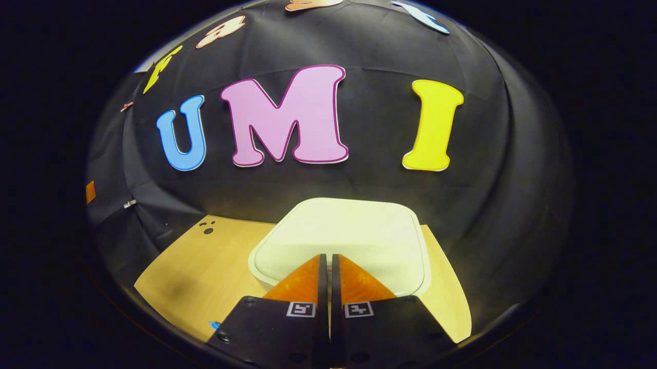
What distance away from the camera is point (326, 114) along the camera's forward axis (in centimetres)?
35.7

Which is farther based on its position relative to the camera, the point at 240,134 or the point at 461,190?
the point at 461,190

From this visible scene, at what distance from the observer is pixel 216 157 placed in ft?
1.45

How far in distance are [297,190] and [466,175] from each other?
1.862 feet

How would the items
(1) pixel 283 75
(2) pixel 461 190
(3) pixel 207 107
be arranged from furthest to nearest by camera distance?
(2) pixel 461 190, (3) pixel 207 107, (1) pixel 283 75

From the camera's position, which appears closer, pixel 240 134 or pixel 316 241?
pixel 316 241

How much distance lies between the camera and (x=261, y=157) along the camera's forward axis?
43.9 cm

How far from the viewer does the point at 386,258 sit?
0.540 feet

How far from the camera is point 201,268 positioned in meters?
0.39

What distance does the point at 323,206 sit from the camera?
288mm

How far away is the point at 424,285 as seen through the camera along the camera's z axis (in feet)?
0.37

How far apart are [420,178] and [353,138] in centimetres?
24.0

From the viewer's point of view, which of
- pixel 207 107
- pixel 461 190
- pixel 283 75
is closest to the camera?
pixel 283 75

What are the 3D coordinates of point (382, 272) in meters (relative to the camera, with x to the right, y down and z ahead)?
(0.055, 0.096, 0.144)

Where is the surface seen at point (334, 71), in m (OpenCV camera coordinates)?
(0.014, -0.317, 0.292)

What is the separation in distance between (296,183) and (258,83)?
352mm

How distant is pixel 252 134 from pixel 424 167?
0.49m

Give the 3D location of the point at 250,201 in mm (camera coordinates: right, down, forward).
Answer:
(-296, 50, 570)

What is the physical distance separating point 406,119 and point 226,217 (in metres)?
0.85

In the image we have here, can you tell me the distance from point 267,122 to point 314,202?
27.1 centimetres

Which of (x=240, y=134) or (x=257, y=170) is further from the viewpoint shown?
(x=257, y=170)

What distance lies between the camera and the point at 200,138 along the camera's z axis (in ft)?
1.27

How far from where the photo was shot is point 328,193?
50.4 centimetres
